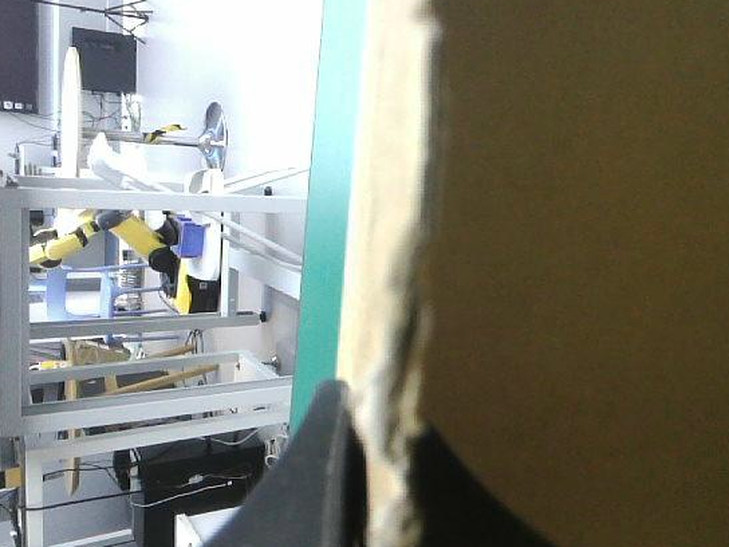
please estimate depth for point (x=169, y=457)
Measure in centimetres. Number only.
265.7
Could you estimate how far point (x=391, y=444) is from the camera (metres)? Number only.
0.092
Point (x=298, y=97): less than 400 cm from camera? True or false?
true
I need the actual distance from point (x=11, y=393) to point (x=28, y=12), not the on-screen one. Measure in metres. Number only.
3.398
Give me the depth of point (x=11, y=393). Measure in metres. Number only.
1.443
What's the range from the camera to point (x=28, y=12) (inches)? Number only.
157.3
